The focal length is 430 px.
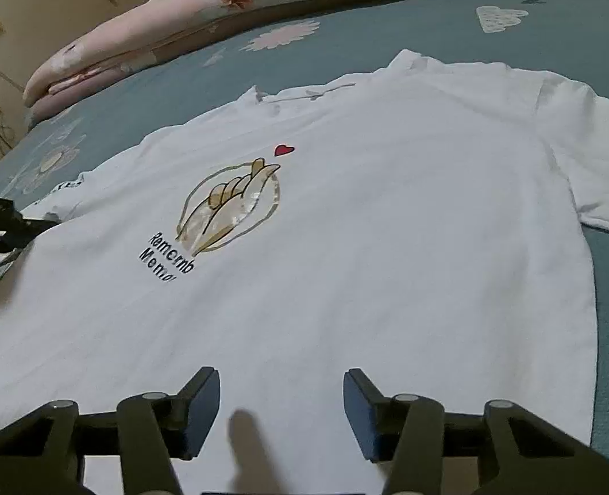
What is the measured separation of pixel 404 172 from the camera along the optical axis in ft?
0.83

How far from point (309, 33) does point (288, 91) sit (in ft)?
0.96

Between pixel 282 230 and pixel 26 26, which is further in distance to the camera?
pixel 26 26

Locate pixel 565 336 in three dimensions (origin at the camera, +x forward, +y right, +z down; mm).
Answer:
(141, 101, 32)

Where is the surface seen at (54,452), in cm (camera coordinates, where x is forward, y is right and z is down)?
(6.1, -4.5, 3.6)

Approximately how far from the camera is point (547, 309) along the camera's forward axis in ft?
0.50

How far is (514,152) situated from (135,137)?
1.596 feet

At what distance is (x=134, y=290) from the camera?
0.877 ft

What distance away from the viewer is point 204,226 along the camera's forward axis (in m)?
0.29

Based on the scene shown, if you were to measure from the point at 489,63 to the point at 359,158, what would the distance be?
0.17 metres

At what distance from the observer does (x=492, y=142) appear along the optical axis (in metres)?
0.25

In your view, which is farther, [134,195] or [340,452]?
[134,195]

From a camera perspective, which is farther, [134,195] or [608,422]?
[134,195]

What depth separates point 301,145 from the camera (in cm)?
32.5

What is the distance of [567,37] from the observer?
14.00 inches

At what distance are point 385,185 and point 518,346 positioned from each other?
0.432ft

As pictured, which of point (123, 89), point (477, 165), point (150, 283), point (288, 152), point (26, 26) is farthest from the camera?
point (26, 26)

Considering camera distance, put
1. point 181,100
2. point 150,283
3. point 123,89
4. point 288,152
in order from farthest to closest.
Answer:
point 123,89 > point 181,100 > point 288,152 > point 150,283

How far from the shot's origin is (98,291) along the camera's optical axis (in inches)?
11.15

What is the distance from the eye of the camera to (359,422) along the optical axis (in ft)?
0.35

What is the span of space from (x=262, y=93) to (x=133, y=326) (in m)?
0.33

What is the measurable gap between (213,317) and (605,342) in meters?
0.19

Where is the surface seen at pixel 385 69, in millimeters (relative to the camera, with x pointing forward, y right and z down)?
(377, 77, -169)
